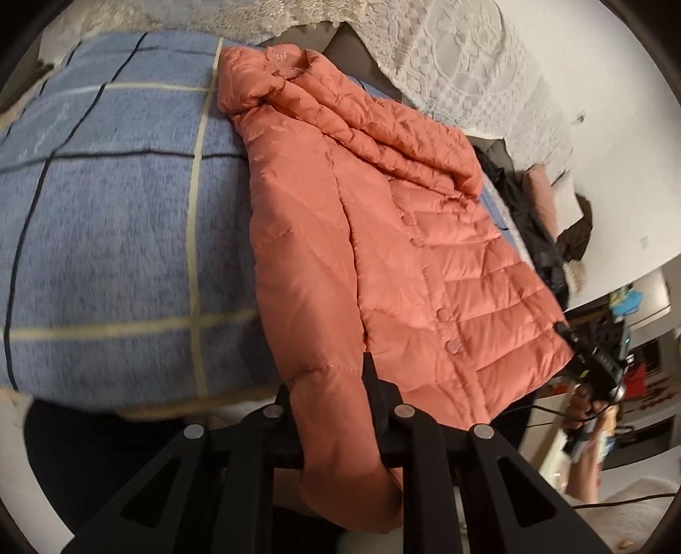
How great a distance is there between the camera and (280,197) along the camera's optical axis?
0.117 meters

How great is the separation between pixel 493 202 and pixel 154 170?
29.27 inches

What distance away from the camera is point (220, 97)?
19.4cm

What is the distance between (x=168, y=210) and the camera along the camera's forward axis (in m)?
0.153

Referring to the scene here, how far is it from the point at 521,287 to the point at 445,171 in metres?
0.175

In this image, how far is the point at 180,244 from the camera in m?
0.151

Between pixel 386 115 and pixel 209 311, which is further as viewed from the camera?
pixel 386 115

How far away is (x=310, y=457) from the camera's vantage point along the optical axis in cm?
6.4

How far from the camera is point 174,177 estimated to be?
16.4 centimetres

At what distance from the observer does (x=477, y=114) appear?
598 mm

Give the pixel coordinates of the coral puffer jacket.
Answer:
(383, 238)

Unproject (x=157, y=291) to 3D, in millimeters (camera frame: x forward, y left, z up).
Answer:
(133, 109, -1)

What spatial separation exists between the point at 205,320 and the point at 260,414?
0.092m

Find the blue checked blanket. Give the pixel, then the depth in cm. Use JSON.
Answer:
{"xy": [114, 238], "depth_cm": 12.5}

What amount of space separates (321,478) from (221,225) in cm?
17.0

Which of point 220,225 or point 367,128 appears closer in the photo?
point 220,225

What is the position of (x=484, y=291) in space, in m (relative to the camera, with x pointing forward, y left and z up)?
(0.207, -0.132, -0.001)

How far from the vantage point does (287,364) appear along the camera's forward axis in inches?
3.41

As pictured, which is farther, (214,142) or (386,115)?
(386,115)
